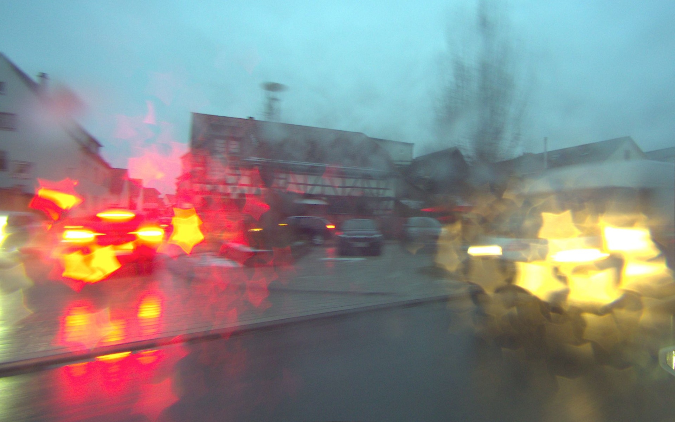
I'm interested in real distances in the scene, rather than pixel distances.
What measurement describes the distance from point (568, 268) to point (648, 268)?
1.17 m

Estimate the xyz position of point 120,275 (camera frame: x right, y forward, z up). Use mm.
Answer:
(-4967, 7827, -1336)

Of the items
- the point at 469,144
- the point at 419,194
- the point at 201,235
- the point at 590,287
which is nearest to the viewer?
the point at 590,287

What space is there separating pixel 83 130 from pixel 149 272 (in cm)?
3300

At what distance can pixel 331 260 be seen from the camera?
10.3 meters

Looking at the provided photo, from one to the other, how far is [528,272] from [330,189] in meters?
27.0

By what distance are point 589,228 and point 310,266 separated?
6157 mm

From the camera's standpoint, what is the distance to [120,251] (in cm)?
795

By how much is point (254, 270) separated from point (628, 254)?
7.15 metres

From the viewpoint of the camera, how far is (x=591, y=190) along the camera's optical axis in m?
5.79

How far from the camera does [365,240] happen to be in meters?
12.9

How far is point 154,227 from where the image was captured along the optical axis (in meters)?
8.29

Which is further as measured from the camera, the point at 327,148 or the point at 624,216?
the point at 327,148

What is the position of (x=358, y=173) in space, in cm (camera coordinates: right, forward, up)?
(179, 3289, 369)

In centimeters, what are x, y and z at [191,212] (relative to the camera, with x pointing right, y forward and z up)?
(-971, 2264, 6)

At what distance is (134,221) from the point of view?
8.14 meters

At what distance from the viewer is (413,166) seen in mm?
41128

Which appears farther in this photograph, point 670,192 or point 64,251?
point 64,251

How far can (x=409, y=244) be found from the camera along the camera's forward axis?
14.5 metres

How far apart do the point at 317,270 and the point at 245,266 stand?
2008 millimetres

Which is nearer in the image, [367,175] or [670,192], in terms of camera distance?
[670,192]

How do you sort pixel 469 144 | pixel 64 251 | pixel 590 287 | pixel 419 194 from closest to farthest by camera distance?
pixel 590 287
pixel 64 251
pixel 469 144
pixel 419 194

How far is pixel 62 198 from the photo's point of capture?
84.0ft
